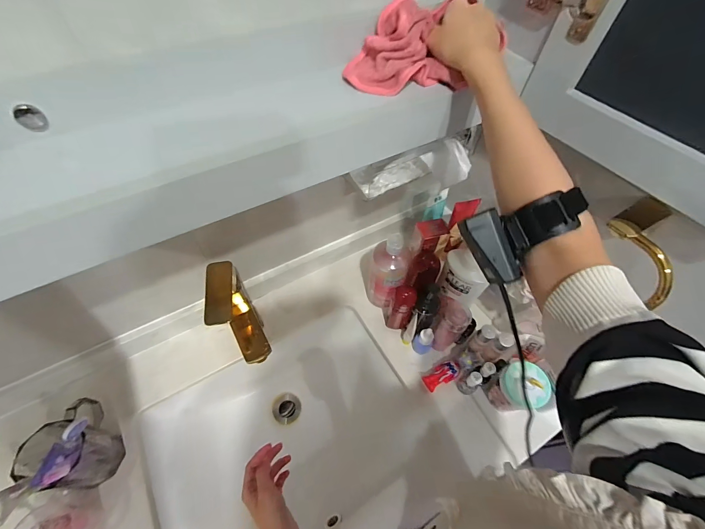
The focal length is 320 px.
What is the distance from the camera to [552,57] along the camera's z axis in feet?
1.237

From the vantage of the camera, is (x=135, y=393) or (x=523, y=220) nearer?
(x=523, y=220)

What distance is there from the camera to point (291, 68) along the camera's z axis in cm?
34.0

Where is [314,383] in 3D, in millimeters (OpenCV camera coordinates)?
(-84, 261, 707)

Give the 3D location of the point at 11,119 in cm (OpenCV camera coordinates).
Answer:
(-28.5, -12.1, 26.9)

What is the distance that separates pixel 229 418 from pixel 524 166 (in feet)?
2.184

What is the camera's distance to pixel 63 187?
29.1 centimetres

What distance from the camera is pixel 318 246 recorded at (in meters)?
0.677

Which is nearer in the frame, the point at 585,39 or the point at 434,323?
the point at 585,39

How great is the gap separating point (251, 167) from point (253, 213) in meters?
0.252

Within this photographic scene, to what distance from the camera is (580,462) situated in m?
0.201

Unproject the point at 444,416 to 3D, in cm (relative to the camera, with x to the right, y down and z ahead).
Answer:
(15.7, 25.9, 54.8)

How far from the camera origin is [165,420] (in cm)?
57.6

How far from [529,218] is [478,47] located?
17.5 cm

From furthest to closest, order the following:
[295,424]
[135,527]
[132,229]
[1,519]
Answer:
[295,424]
[135,527]
[1,519]
[132,229]

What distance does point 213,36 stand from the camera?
0.993ft

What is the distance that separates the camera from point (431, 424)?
56.7 cm

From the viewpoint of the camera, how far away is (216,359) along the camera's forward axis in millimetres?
620

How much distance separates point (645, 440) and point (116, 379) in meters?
0.674

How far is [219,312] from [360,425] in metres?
0.381

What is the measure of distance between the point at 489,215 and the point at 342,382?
51.5cm

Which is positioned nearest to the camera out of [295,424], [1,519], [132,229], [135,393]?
[132,229]

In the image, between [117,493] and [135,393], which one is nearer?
[117,493]
